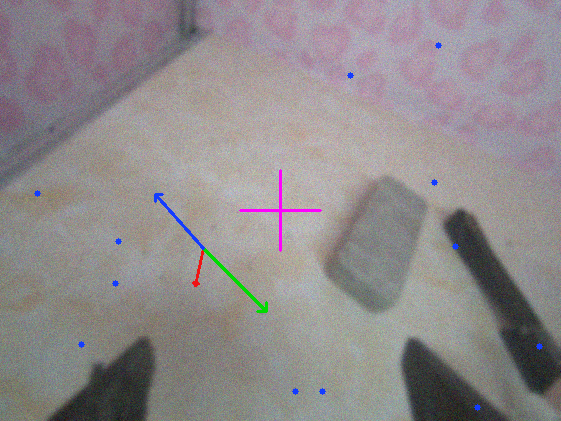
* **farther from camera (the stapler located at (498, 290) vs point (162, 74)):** point (162, 74)
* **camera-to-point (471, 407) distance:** 2.5 inches
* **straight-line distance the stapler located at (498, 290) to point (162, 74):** 20.2 inches
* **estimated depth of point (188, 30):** 21.1 inches
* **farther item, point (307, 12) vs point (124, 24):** point (307, 12)
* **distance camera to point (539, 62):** 18.0 inches
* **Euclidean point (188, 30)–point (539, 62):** 25.9 inches
